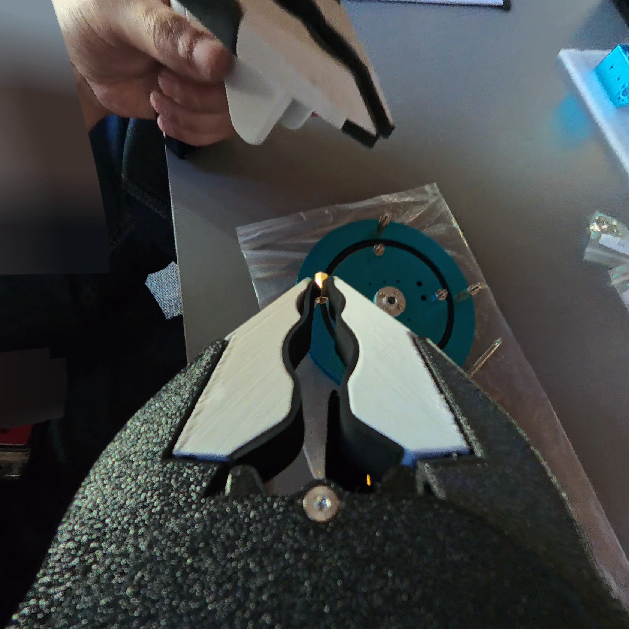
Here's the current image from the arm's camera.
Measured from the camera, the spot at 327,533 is 5 centimetres away.
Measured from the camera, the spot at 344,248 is 20 centimetres away.
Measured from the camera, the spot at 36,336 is 32 centimetres away.
